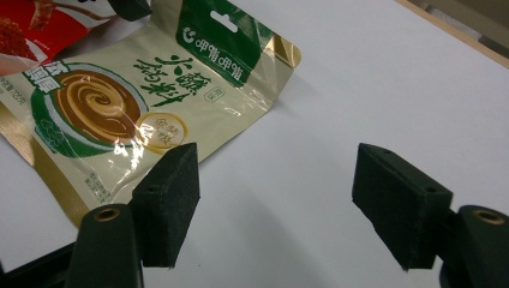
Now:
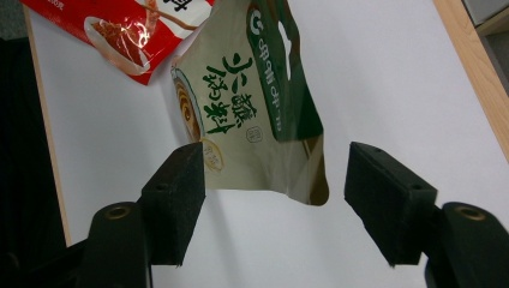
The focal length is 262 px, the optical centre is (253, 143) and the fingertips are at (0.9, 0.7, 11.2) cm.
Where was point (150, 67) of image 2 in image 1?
[47, 57]
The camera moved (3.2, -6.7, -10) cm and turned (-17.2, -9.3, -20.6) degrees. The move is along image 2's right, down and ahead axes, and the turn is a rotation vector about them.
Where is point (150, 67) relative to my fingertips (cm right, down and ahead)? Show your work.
Match in image 1: (47, 57)
Lens distortion: small
Without the rotation = (47, 57) rotated by (17.2, 9.3, 20.6) degrees = (136, -97)
Shift in y = -97 - 67 = -164 px
Pixels from centre = -97 - 143 = -240 px
Depth = (focal length * move down - pixels from centre * move ahead) / shift = (262 * (-6.7) - (-240) * (-10)) / (-164) = (-1755.4 - 2400) / (-164) = -4155.4 / (-164) = 25.3 cm
Right of the camera = (x - centre x) * depth / focal length = (150 - 253) * 25.3 / 262 = -9.9 cm
Down from the camera = (y - centre y) * depth / focal length = (67 - 143) * 25.3 / 262 = -7.3 cm
Offset = (right, down, depth) - fingertips = (-9.9, -7.3, 25.3) - (0.9, 0.7, 11.2) = (-10.8, -8.0, 14.1) cm
Would closing now pinch that exact spot? no
